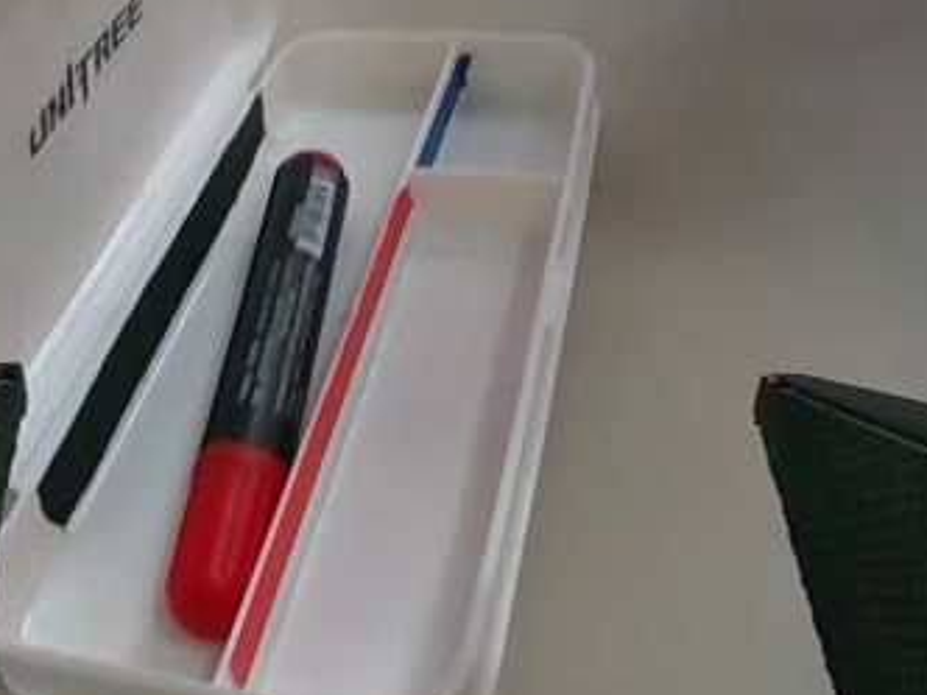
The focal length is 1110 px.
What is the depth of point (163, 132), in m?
0.264
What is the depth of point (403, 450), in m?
0.217
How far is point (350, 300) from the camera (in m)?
0.250
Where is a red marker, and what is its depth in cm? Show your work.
Location: (258, 394)
Endpoints: (218, 385), (304, 409)
Size in the image = √((304 − 218)² + (409 − 385)²) = 89 px
Actual size ≈ 1.8 cm
Depth = focal length × actual size ÷ size in the image = 1110 × 1.8 ÷ 89 = 22.4 cm
